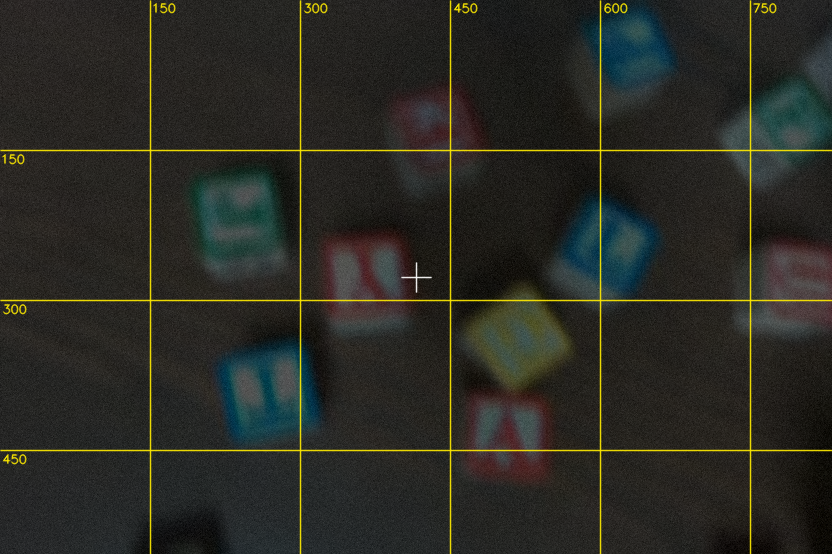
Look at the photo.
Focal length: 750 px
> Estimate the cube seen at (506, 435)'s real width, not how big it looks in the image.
30 mm
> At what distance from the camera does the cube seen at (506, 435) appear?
273 mm
